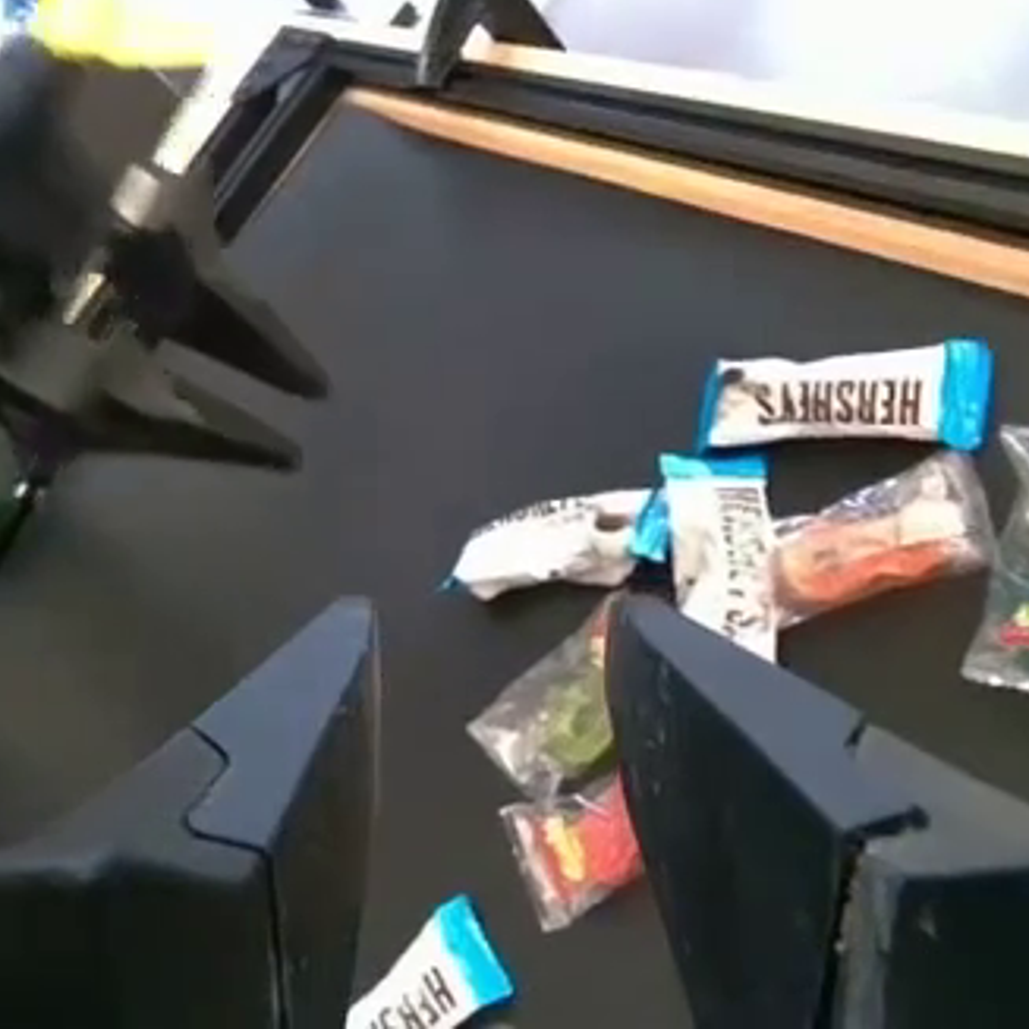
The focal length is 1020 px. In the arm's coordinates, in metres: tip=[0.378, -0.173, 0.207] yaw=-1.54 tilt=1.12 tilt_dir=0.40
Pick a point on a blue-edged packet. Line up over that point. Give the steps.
Blue-edged packet: at (910, 394)
Where the gripper would land: (979, 954)
Gap right in the image ~ 0.032 m (measured in the arm's xy plane; from this camera angle, the point appears left of the landing spot)
Gap up in the image ~ 0.148 m
Image right, in the arm's axes = (cos(yaw), sin(yaw)) = (cos(-1.54), sin(-1.54)) = (0.031, -1.000)
Image up, in the arm's axes = (-sin(yaw), cos(yaw)) = (1.000, 0.031)
Move = gap right * image right + gap up * image up = 0.032 * (0.031, -1.000) + 0.148 * (1.000, 0.031) = (0.149, -0.027) m
Target = tip + move = (0.378, -0.173) + (0.149, -0.027) = (0.527, -0.200) m
Length of the move = sqrt(0.149**2 + (-0.027)**2) = 0.151 m
Already lined up (within 0.02 m)? 0.151 >= 0.02, so no
